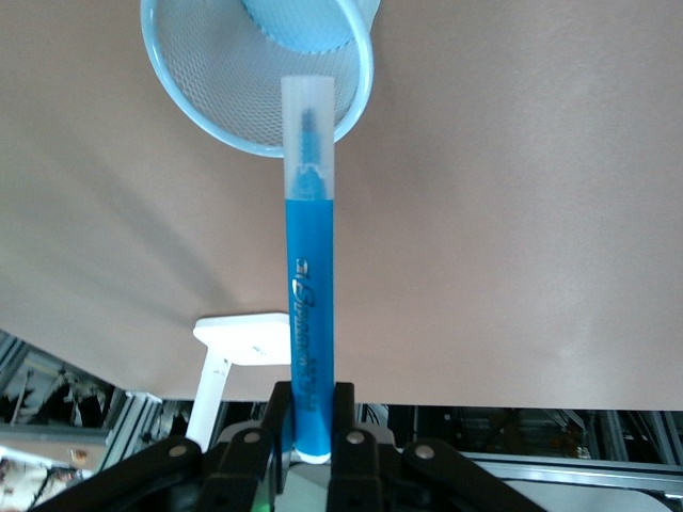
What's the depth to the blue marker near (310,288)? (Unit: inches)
5.0 inches
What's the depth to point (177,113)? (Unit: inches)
11.5 inches
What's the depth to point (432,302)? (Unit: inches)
17.5 inches
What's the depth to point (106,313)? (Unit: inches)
23.3 inches
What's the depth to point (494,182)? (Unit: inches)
11.9 inches
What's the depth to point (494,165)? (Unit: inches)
11.4 inches
